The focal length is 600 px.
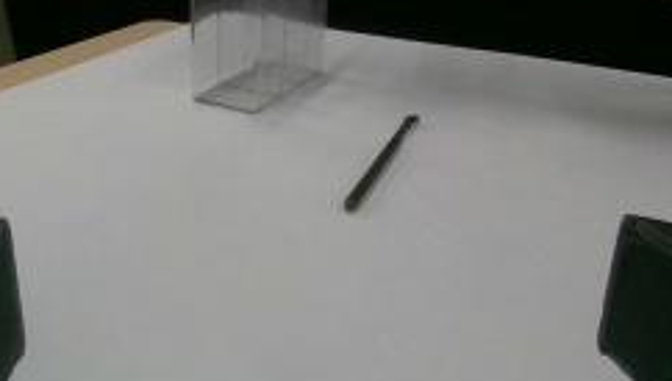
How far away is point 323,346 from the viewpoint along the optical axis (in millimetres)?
239

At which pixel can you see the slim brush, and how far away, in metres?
(381, 162), 0.382 metres

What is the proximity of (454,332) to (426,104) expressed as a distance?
0.27m

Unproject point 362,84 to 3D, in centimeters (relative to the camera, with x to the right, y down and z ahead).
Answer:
(2.0, -9.0, 52.5)

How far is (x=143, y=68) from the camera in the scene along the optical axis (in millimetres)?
517

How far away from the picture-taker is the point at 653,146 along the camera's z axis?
46.2cm

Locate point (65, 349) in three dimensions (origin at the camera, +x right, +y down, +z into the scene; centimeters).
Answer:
(-10.3, 6.0, 21.6)

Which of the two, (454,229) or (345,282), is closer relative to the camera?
(345,282)

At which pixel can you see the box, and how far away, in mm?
(259,26), 420 mm

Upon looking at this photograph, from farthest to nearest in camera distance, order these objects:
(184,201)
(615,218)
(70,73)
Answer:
(70,73), (615,218), (184,201)

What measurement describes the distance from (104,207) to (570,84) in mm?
435

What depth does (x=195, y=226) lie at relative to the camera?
303 millimetres

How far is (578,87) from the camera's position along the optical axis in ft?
1.85

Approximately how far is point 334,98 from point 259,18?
102 millimetres

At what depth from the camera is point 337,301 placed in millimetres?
264

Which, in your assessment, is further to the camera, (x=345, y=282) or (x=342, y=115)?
(x=342, y=115)

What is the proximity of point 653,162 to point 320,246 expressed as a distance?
260mm

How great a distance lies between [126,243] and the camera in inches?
11.14

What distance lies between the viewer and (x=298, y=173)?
1.208 ft
